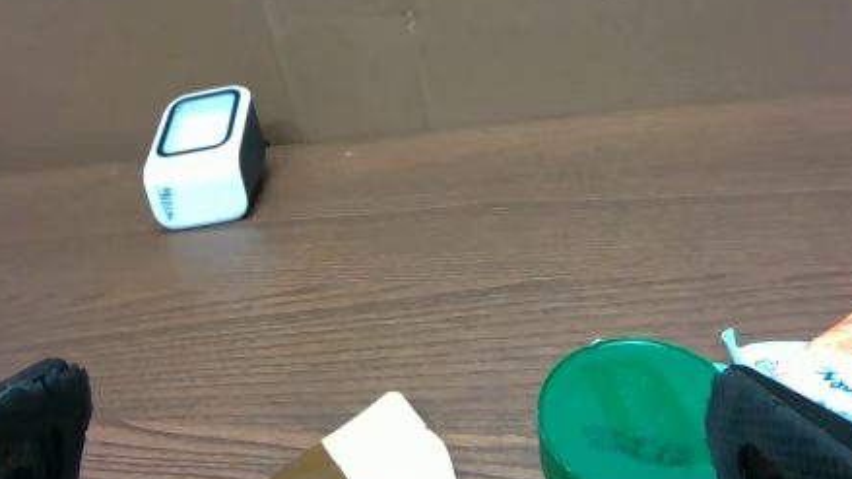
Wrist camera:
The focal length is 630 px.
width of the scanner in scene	119 millimetres.
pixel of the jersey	Not in the image.
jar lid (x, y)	<629, 419>
